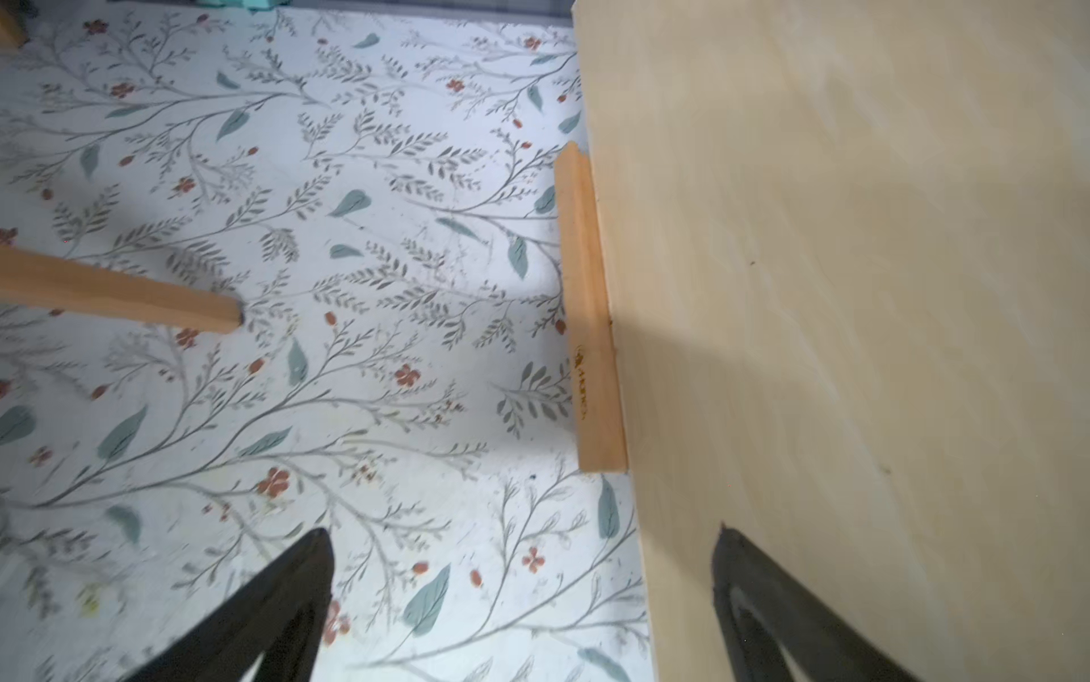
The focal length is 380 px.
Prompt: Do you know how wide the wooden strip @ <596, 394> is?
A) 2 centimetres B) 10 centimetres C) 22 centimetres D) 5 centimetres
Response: A)

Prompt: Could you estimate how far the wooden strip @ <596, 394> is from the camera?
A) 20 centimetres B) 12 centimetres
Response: A)

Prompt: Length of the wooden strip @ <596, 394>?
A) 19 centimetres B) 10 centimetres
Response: A)

